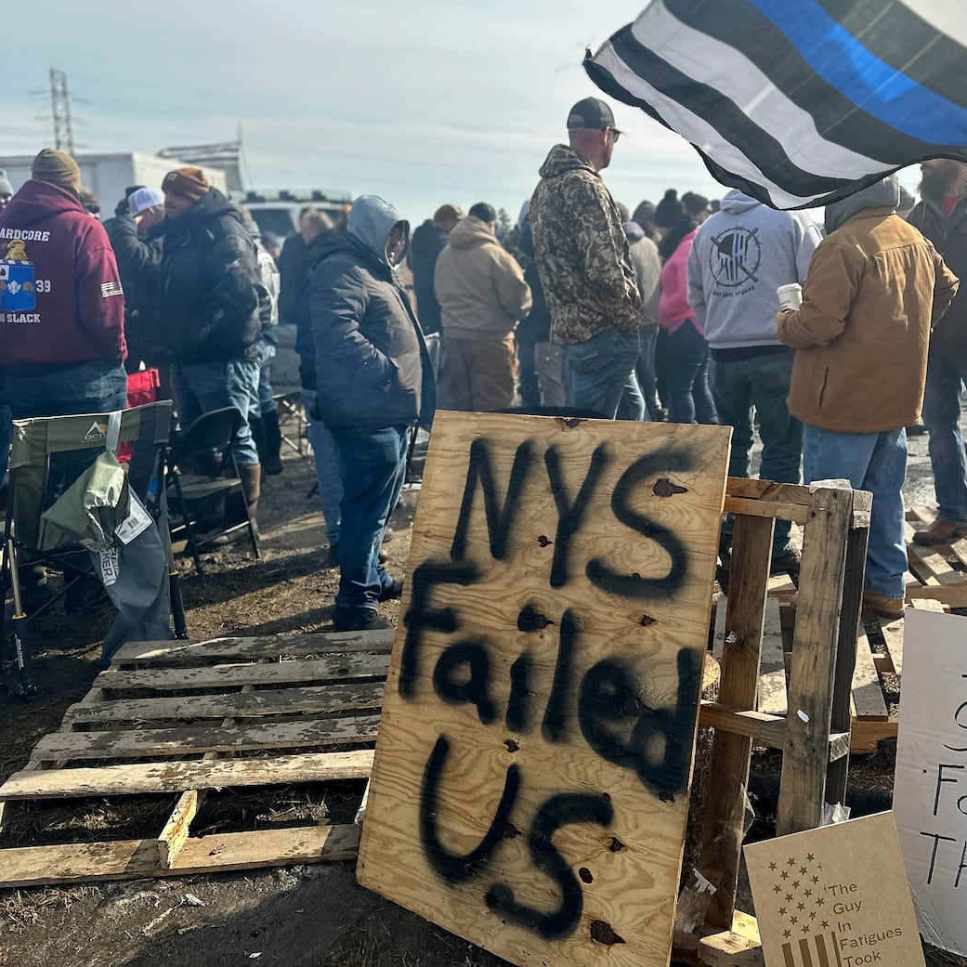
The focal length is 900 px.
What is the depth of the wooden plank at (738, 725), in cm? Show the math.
Endpoints: (699, 715), (785, 734)
Actual size ≈ 22.0 cm
Size in pixels = √((785 - 699)² + (734 - 715)²) = 88 px
Distance = focal length × actual size / size in pixels = 900 × 22.0 / 88 = 225.0 cm
